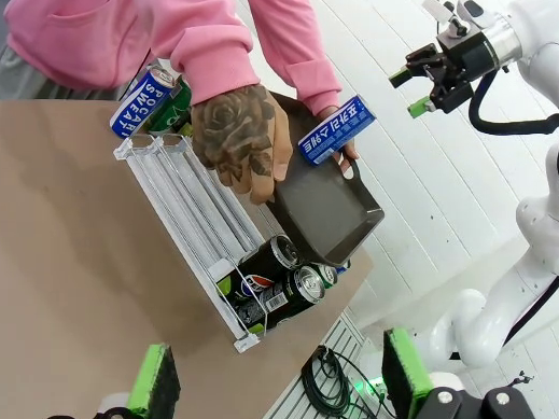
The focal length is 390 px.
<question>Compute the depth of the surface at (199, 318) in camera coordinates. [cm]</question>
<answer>54.3</answer>
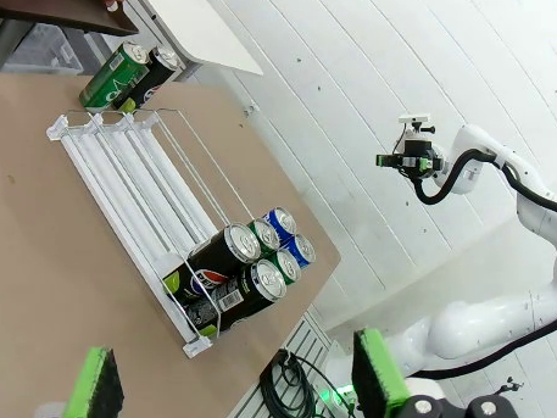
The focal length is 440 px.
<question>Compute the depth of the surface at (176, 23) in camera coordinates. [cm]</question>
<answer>129.4</answer>
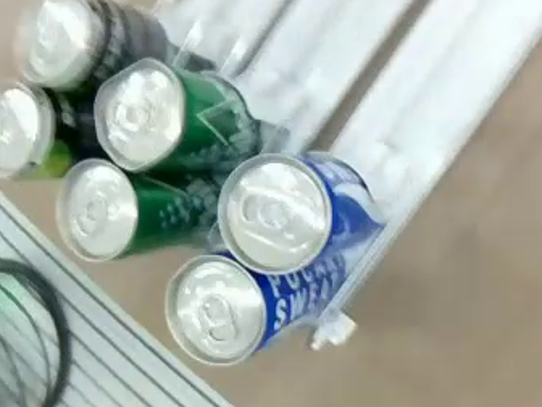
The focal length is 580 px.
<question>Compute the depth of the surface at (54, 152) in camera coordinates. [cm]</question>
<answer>30.3</answer>
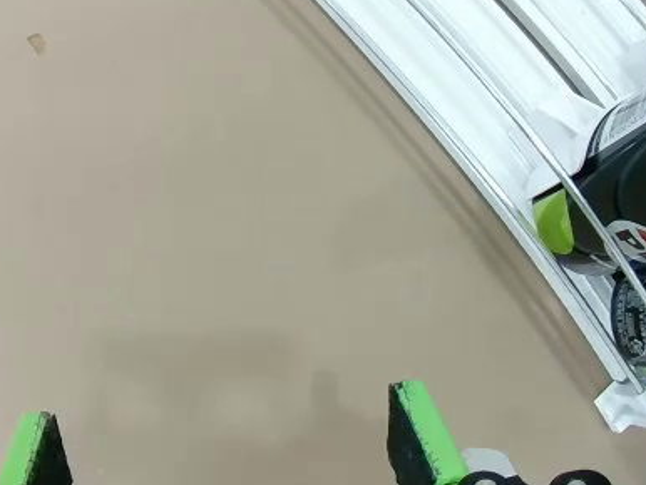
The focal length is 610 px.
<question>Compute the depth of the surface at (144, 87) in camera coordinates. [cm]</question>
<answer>26.0</answer>
